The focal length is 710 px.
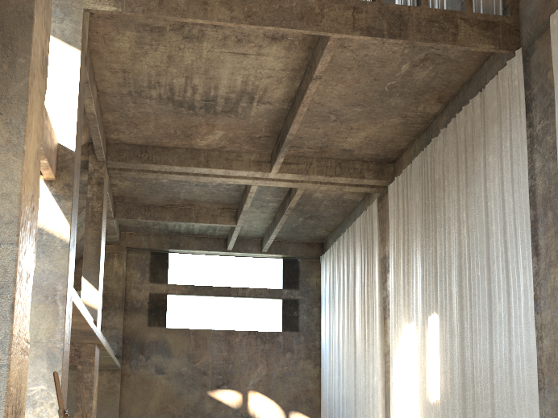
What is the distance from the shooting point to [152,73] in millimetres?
16085

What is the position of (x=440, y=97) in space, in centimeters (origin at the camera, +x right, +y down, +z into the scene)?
(374, -253, 1704)

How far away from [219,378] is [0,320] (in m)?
23.9

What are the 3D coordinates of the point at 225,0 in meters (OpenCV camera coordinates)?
(-0.95, -3.64, 13.23)

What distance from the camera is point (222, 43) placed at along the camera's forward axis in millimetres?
14893

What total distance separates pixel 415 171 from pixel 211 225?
10762 millimetres

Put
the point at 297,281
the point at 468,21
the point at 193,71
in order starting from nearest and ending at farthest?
the point at 468,21 → the point at 193,71 → the point at 297,281

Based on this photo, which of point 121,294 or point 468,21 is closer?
point 468,21

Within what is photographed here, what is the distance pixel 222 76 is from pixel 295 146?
4.24m

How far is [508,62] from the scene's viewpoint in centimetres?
1397

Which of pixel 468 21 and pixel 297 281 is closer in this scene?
pixel 468 21

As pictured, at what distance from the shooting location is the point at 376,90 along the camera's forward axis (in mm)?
16727

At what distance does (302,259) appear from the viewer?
29.6 metres

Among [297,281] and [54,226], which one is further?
[297,281]

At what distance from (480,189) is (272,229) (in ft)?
40.8

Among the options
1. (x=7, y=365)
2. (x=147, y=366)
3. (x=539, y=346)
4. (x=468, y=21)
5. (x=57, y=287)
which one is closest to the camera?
(x=7, y=365)

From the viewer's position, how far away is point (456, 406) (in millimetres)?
14767

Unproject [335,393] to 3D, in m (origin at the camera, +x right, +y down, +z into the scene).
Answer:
(2.04, 6.67, 25.11)

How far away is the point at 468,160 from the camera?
15360 millimetres

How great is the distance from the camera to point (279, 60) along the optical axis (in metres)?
15.5

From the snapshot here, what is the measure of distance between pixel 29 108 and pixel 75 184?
287 inches

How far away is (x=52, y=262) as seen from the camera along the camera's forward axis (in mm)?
11343

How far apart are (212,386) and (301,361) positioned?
12.4 ft
